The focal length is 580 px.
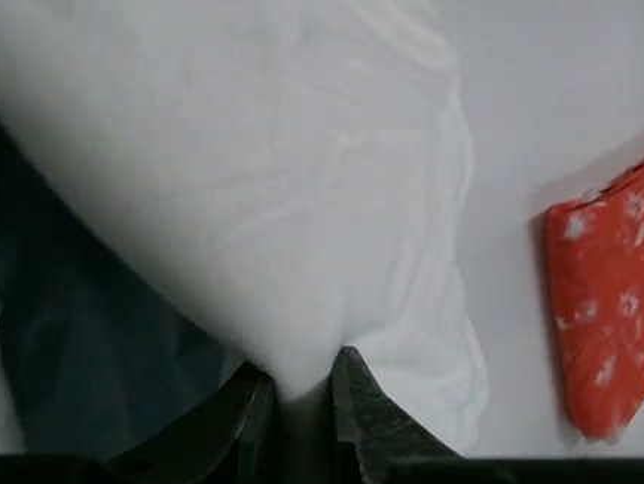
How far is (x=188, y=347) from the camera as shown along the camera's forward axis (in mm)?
326

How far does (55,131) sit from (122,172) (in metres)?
0.014

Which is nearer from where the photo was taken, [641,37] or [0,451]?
[0,451]

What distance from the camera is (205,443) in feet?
0.270

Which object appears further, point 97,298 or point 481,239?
point 481,239

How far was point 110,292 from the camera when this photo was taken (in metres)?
0.298

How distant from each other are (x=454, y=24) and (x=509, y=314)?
0.816ft

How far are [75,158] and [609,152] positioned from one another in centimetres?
61.7

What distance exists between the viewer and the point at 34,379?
273 mm

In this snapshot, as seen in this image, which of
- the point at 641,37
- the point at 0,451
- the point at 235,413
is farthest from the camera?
the point at 641,37

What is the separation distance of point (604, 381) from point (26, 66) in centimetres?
57.8

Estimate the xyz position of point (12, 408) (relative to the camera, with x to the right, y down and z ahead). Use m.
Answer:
(-0.145, 0.078, 0.266)

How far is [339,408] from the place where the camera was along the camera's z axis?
97mm

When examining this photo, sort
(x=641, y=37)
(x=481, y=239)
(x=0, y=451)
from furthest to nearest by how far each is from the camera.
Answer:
(x=641, y=37), (x=481, y=239), (x=0, y=451)

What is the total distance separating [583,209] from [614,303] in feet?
0.349

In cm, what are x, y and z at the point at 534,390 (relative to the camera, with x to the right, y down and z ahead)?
(20.5, 14.3, 54.7)

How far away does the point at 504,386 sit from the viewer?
519 millimetres

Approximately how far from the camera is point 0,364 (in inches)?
10.40

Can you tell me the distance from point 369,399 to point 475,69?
430 millimetres

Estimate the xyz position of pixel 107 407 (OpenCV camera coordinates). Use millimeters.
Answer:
(-111, 85, 295)

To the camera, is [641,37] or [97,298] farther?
[641,37]

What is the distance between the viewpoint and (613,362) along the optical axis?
1.818 ft

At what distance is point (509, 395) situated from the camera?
523 millimetres
